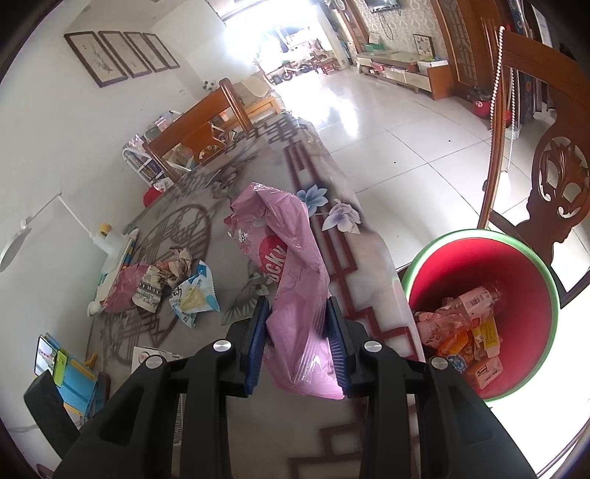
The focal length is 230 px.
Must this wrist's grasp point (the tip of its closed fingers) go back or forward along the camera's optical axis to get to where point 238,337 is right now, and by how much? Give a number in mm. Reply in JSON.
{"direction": "back", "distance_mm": 42}

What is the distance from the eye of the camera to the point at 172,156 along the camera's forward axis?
1.130m

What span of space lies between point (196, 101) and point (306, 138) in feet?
8.976

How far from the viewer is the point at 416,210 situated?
109.9 centimetres

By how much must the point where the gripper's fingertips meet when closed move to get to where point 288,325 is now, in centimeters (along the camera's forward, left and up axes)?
(-2.0, 0.4, -0.2)

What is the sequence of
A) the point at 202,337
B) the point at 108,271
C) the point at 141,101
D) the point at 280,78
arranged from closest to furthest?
the point at 202,337, the point at 108,271, the point at 141,101, the point at 280,78

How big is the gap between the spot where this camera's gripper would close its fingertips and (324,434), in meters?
0.128

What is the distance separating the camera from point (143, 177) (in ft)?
3.497

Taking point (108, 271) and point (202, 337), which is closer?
point (202, 337)

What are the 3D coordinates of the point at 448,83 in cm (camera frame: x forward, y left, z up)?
(143.4, -155.7, 168.4)

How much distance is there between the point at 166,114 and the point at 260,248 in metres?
1.990

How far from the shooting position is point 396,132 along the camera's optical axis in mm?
1552

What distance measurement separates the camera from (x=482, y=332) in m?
0.261

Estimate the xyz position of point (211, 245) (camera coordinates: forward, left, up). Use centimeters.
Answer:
(38.2, 14.8, 0.5)

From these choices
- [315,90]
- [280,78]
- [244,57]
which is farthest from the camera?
[280,78]

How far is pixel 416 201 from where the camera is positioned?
1.126 metres

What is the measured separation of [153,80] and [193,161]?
135.6 centimetres

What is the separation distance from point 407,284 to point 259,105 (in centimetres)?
207.8

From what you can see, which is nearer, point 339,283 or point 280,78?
point 339,283

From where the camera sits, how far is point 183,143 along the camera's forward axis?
0.710m

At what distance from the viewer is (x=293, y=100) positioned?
10.446ft

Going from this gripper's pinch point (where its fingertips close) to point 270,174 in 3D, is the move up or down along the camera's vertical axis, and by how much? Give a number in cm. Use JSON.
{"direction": "up", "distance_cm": 18.1}

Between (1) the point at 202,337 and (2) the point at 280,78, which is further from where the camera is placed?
(2) the point at 280,78

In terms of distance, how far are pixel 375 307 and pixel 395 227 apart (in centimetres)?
102.6

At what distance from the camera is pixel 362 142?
5.456ft

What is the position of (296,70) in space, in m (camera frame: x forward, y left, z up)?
(3.926, -0.024, 4.000)

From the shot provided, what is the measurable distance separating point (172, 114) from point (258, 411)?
212.8 centimetres
